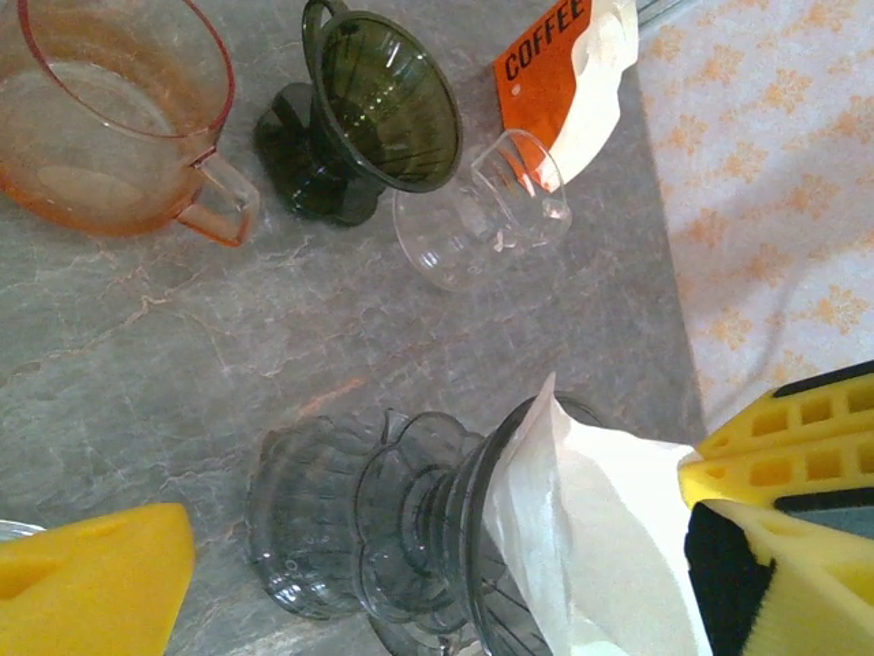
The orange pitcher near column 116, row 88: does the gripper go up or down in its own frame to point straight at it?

The gripper should go up.

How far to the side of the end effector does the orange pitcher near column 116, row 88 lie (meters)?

Best guess: 0.170 m to the left.

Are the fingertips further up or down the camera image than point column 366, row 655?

In the camera image, the fingertips appear further up.

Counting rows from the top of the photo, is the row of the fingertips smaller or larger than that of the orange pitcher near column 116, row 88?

The row number is larger for the fingertips.

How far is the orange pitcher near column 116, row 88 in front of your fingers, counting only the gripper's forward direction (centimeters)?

Approximately 23.5 cm.

